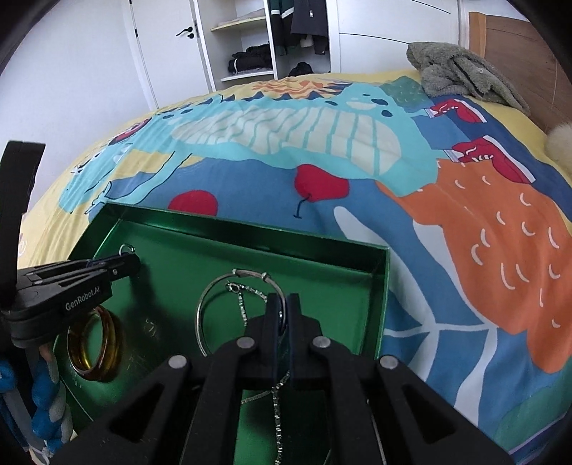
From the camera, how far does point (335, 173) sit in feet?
0.68

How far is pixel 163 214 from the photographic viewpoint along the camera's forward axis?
7.10 inches

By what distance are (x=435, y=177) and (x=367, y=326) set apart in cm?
18.8

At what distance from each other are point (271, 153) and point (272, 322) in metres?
0.21

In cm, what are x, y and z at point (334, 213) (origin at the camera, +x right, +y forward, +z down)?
(4.4, 18.0, -2.3)

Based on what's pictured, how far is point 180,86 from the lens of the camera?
1.44 m

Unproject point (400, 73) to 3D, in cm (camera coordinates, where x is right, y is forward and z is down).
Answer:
(42.8, 53.2, -60.7)

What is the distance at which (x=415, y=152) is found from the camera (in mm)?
238

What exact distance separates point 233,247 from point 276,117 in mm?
277

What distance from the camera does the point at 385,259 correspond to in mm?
124

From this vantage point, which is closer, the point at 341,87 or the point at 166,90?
the point at 341,87

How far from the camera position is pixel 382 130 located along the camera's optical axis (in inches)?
11.32

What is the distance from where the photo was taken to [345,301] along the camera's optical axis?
0.14 metres

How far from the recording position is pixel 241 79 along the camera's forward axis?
112.6 centimetres

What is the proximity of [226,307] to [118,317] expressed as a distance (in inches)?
4.26

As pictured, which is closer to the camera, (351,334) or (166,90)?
(351,334)

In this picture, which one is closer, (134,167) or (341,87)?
(134,167)
